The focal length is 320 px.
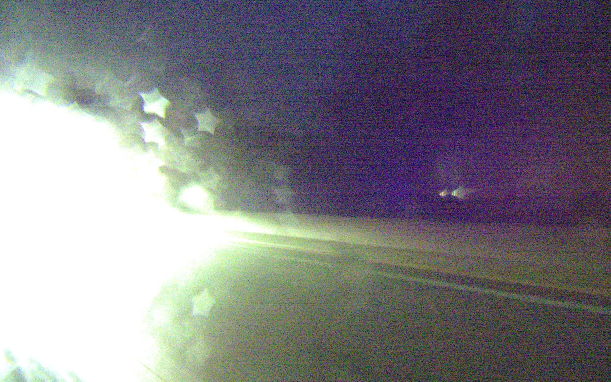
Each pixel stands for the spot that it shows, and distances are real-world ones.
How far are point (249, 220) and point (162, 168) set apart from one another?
5815 mm

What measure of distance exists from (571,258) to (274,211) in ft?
21.0

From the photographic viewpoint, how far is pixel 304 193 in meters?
11.1

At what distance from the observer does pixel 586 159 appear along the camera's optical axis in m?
28.5

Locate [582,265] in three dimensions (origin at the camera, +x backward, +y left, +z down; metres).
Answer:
(-4.67, -4.14, 1.08)

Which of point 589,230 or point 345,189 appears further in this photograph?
point 345,189

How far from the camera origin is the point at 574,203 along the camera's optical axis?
21.3 ft

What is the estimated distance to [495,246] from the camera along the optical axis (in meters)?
5.42

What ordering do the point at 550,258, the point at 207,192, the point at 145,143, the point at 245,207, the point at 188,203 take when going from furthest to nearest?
the point at 207,192
the point at 188,203
the point at 245,207
the point at 550,258
the point at 145,143

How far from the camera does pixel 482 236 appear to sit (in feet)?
18.2

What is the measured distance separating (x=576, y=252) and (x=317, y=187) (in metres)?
7.36

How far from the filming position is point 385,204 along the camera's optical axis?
8.32 metres

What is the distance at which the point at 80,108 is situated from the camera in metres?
1.44

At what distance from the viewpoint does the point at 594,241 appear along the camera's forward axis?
4.64 m

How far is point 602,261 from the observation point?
179 inches

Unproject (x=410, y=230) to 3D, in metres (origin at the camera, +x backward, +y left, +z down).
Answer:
(-6.41, -2.23, 0.80)

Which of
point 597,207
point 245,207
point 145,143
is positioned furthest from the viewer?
point 245,207

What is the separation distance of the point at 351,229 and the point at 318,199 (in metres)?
2.96

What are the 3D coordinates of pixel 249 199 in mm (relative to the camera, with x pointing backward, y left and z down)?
(-12397, 1993, 355)

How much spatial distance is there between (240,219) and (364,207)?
3921mm

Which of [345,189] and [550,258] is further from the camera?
[345,189]

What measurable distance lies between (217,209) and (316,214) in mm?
4307

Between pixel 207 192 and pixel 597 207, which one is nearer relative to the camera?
pixel 597 207
